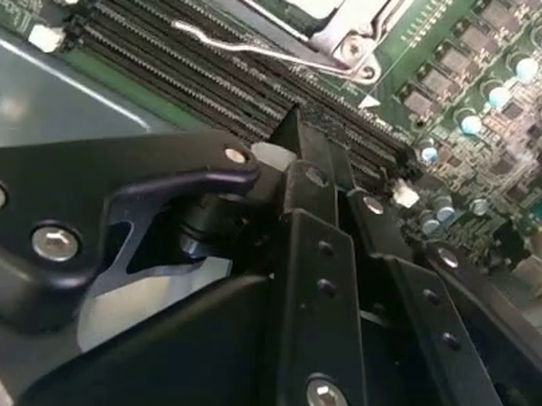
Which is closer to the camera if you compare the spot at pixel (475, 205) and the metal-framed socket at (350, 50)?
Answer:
metal-framed socket at (350, 50)
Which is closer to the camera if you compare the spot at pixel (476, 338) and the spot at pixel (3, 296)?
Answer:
spot at pixel (3, 296)
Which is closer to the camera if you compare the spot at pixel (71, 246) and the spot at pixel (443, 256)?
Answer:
spot at pixel (71, 246)
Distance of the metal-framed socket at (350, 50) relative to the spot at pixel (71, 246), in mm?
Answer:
149
